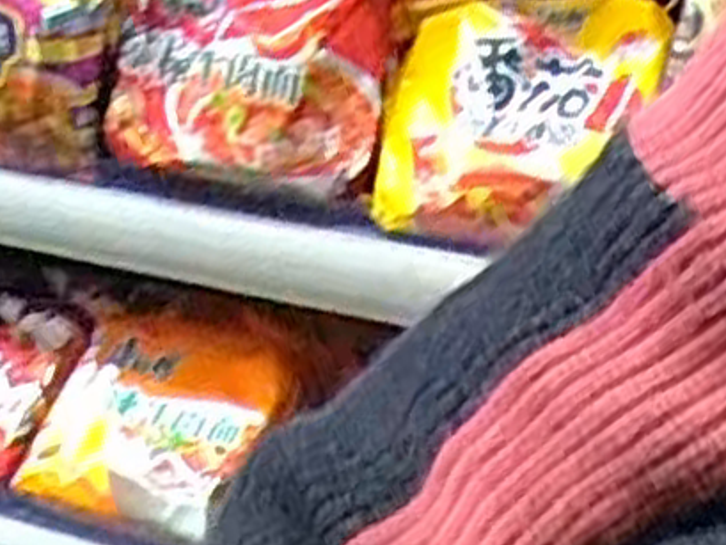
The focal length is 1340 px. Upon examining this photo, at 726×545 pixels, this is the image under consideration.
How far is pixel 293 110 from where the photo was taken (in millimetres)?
658

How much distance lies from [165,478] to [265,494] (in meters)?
0.434

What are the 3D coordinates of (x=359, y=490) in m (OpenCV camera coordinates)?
(-0.001, 0.049, 0.302)

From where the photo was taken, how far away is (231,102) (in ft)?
2.168

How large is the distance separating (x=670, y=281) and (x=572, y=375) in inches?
1.05

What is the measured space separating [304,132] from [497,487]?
0.401m

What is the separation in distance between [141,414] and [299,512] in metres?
0.467

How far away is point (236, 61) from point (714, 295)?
435mm

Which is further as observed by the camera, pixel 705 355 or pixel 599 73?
pixel 599 73

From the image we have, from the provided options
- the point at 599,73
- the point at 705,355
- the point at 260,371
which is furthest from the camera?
the point at 260,371

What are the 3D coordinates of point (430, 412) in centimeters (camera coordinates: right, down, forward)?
(1.5, 3.1, 29.7)

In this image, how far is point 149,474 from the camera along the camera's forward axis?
0.746 metres

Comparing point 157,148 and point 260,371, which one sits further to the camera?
point 260,371

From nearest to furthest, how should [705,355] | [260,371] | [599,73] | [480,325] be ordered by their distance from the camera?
[705,355], [480,325], [599,73], [260,371]

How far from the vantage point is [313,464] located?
1.028 feet

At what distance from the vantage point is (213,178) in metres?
0.674

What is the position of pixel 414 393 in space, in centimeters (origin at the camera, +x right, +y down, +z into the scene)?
(1.2, 2.7, 30.4)

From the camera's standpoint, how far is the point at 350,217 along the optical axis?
2.157 ft

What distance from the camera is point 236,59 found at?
2.159ft

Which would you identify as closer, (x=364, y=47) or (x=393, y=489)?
(x=393, y=489)

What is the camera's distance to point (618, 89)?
24.41 inches

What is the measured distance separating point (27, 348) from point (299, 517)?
520 millimetres

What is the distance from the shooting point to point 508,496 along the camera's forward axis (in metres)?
0.276
